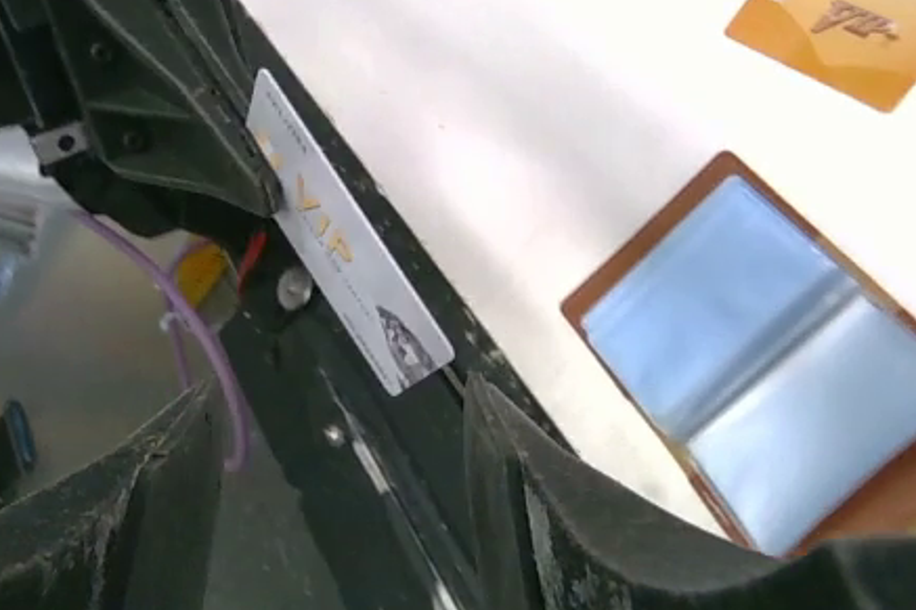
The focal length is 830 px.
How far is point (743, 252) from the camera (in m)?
0.335
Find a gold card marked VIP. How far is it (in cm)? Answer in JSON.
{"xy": [854, 19], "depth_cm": 33.6}
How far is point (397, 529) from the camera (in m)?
0.437
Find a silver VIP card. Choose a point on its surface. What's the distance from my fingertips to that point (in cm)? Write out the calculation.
Where the fingertips would meet: pixel (342, 400), depth ≈ 14.9 cm
Silver VIP card: pixel (382, 313), depth ≈ 21.4 cm
Forward = object depth - fingertip depth = 21.4 - 14.9 = 6.5 cm
Right of the fingertips ≈ 0.8 cm
Down from the fingertips ≈ -1.4 cm
Total distance = √(forward² + right² + down²) = √(6.5² + 0.8² + (-1.4)²) = 6.7 cm
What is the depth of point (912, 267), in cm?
30.3
